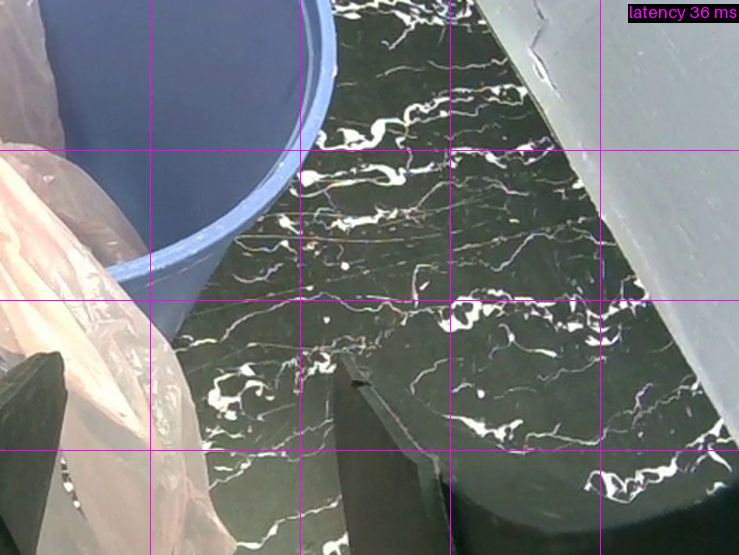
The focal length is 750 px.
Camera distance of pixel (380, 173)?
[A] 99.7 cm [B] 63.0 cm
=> B
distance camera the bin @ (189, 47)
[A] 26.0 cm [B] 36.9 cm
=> B
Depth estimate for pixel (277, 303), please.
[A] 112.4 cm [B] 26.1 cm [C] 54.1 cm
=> C
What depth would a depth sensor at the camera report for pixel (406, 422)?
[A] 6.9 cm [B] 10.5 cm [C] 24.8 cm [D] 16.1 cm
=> B
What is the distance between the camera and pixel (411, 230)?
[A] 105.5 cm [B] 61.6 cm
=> B
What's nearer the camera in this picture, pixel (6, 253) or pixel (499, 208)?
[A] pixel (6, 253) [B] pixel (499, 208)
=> A
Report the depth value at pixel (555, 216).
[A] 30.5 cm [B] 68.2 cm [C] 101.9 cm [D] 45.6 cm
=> B
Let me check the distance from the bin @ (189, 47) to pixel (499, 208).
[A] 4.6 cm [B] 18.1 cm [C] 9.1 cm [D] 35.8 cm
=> D
